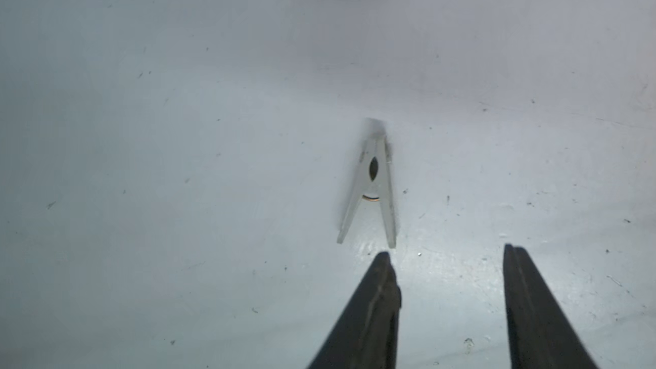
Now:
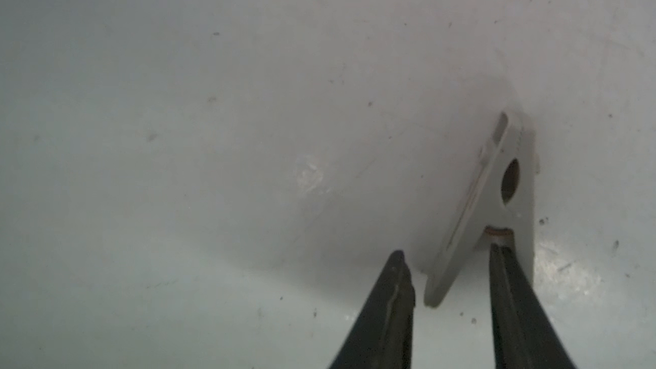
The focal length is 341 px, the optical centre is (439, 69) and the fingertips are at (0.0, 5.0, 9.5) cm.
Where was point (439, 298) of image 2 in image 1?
[343, 238]
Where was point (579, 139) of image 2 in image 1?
[413, 143]
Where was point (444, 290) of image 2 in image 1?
[345, 233]
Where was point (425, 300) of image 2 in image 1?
[337, 242]
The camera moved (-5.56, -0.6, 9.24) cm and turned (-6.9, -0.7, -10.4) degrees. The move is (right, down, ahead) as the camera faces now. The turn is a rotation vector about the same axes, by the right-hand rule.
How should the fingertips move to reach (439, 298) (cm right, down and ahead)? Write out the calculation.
Same point in image 1: (343, 238)
Lens distortion: small
Without the rotation = (343, 238) rotated by (6.9, 0.7, 10.4) degrees = (328, 171)
Disparity in y = 171 - 298 = -127 px
Pixels from centre = 171 - 69 = 102 px
Depth = (focal length * move down - pixels from centre * move ahead) / disparity = (341 * (-0.6) - 102 * 9.24) / (-127) = (-204.6 - 942.48) / (-127) = -1147.08 / (-127) = 9.0 cm
Right of the camera: about 0.0 cm
Down from the camera: about 5.7 cm
Offset = (right, down, depth) - fingertips = (0.0, 5.7, 9.0) - (0.0, 5.0, 9.5) = (0.0, 0.7, -0.5) cm
Would the fingertips close on that exact spot? yes
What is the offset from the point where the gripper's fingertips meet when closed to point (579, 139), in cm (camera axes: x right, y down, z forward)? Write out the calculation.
Same point in image 1: (413, 143)
Lens distortion: small
Without the rotation = (413, 143) rotated by (6.9, 0.7, 10.4) degrees = (409, 96)
Disparity in x = 409 - 579 = -170 px
Pixels from centre = 409 - 439 = -30 px
Depth = (focal length * move right - pixels from centre * move ahead) / disparity = (341 * (-5.56) - (-30) * 9.24) / (-170) = (-1895.96 - (-277.2)) / (-170) = -1618.76 / (-170) = 9.5 cm
Right of the camera: about 3.9 cm
Down from the camera: about 1.8 cm
Offset = (right, down, depth) - fingertips = (3.9, 1.8, 9.5) - (0.0, 5.0, 9.5) = (3.9, -3.2, 0.0) cm
Would the fingertips close on that exact spot? no
